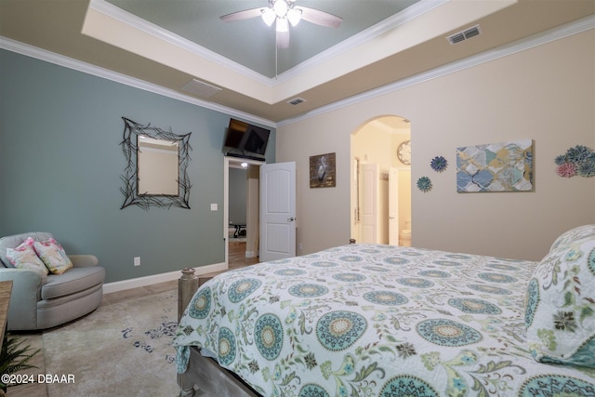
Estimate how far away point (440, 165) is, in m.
3.269
